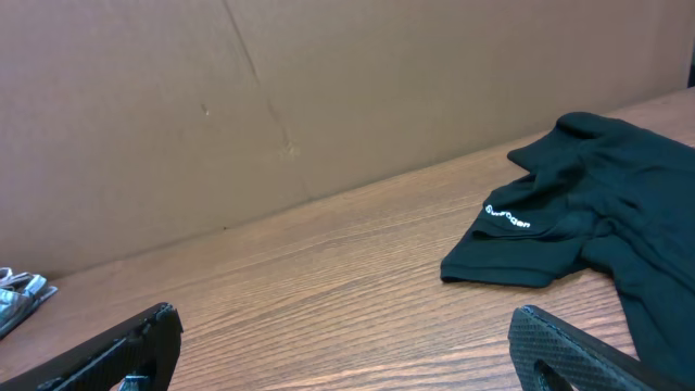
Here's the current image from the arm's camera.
In this picture, how far from the camera is the brown cardboard wall @ column 326, row 98? Use a full sentence.
=> Measured from the camera, the brown cardboard wall @ column 326, row 98 is 0.567 meters away.
In this picture, how far from the camera is the spot at column 311, row 23? Use a full sentence.
=> Measured from the camera, the spot at column 311, row 23 is 0.510 meters away.
In this picture, how far from the camera is the spot at column 521, row 77? Use a full sentence.
=> Measured from the camera, the spot at column 521, row 77 is 0.561 meters away.
In this picture, how far from the camera is the spot at column 427, row 42? Use a full sentence.
=> Measured from the camera, the spot at column 427, row 42 is 0.530 meters away.
